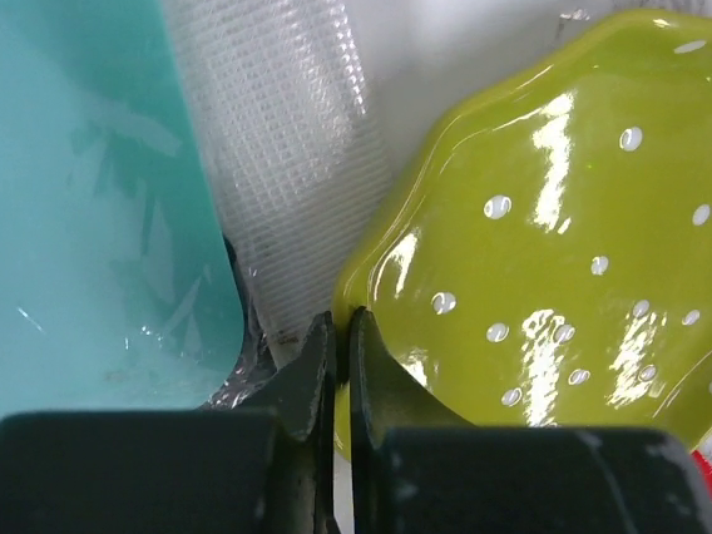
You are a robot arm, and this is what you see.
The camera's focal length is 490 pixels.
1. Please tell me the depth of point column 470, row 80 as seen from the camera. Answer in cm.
14.1 cm
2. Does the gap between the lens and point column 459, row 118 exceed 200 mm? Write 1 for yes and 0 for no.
0
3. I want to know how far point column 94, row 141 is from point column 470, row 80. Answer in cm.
10.2 cm
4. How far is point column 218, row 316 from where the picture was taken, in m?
0.140 m
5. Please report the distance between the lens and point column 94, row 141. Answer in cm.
11.4 cm
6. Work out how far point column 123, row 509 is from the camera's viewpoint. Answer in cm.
3.0 cm
